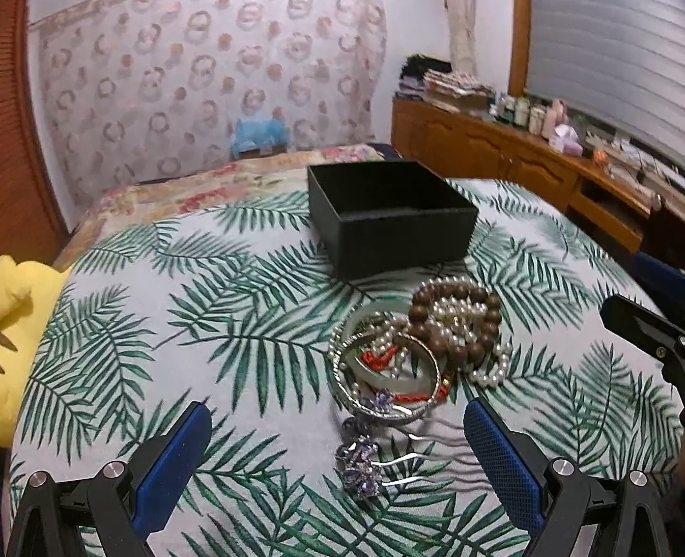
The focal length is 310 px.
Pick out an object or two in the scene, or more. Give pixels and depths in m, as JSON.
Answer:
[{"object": "open black box", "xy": [390, 217], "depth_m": 0.231}, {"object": "purple hairpin", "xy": [365, 465], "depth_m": 0.135}, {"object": "leaf-print table", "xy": [146, 334], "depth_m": 0.208}]

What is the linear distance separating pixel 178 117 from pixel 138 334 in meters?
1.98

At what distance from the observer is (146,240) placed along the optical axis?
12.46 inches

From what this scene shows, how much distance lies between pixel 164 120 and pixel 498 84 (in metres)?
2.13

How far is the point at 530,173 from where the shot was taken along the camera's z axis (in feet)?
3.89

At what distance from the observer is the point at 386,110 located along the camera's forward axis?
209.8 centimetres

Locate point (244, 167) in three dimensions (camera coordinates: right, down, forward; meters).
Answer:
(-0.434, -0.504, 1.296)

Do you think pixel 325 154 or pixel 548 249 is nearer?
pixel 548 249

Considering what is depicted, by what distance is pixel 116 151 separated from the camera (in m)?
1.53

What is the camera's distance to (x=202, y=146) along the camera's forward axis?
179.8 cm

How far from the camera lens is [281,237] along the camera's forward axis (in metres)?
0.31

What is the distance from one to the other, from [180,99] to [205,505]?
212.7cm

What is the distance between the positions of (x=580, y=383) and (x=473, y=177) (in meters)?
1.60

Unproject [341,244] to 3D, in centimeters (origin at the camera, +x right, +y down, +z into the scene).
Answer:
(-0.1, -2.6, 23.5)

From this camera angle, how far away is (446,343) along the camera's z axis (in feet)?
0.62

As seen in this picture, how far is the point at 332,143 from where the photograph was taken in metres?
2.09

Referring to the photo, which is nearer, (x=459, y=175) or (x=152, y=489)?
(x=152, y=489)

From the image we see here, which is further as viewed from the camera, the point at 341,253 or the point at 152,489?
the point at 341,253
